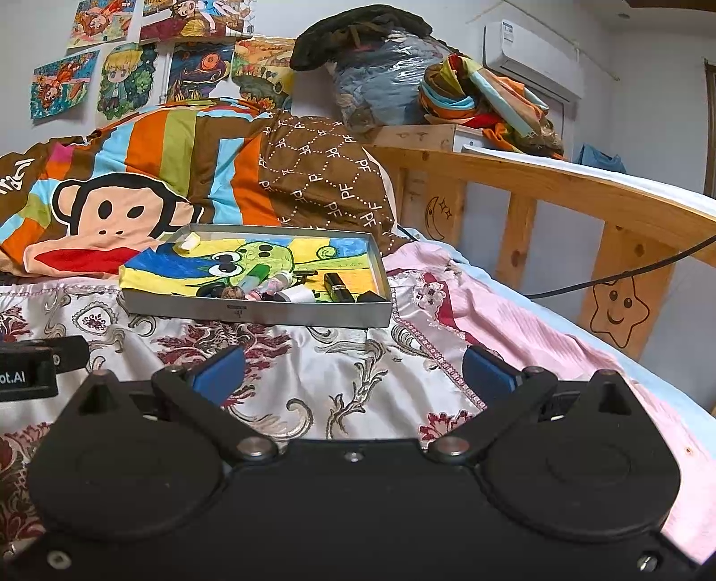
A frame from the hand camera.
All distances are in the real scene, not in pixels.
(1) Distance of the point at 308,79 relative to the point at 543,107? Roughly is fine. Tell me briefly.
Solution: Around 0.93 m, point to point.
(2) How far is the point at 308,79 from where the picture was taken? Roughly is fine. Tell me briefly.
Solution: Maybe 1.21 m.
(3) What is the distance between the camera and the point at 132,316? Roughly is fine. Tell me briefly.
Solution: Somewhere near 0.38 m.
